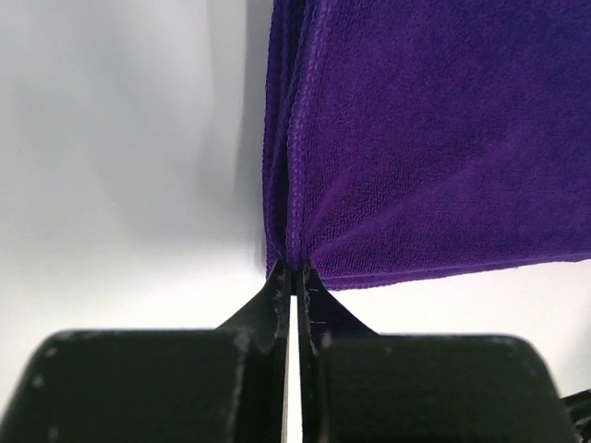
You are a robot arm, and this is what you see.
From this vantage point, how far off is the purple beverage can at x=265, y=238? not in the image
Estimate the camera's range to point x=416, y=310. approx. 22.7 cm
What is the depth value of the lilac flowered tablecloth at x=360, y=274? no lilac flowered tablecloth visible
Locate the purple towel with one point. x=443, y=138
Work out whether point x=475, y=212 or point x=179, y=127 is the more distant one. point x=475, y=212
